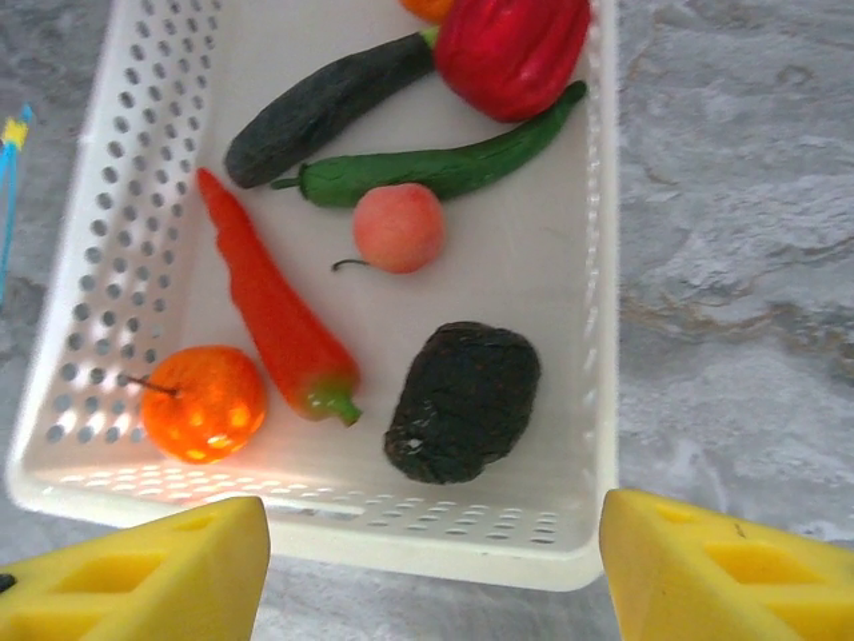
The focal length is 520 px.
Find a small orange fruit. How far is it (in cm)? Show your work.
Position in the image: (206, 394)
Endpoints: (178, 351), (229, 454)
Size in the image = sqrt((229 - 178)^2 + (454 - 351)^2) = 115 px
True size ≈ 6.0 cm
Distance = focal length * true size / size in the image = 520 * 6.0 / 115 = 27.1 cm
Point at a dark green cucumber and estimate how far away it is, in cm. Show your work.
Position in the image: (315, 110)
Endpoints: (228, 172), (434, 28)
Size in the image = sqrt((434 - 228)^2 + (172 - 28)^2) = 251 px
True size ≈ 14.3 cm
Distance = focal length * true size / size in the image = 520 * 14.3 / 251 = 29.6 cm
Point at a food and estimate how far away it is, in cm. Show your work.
Position in the image: (467, 399)
Endpoints: (436, 482), (493, 328)
Size in the image = sqrt((493 - 436)^2 + (482 - 328)^2) = 164 px
True size ≈ 6.6 cm
Distance = focal length * true size / size in the image = 520 * 6.6 / 164 = 20.9 cm
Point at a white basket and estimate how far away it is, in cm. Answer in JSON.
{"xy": [191, 67], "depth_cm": 32.1}
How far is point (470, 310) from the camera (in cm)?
27.0
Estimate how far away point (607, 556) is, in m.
0.091
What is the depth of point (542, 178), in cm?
27.4
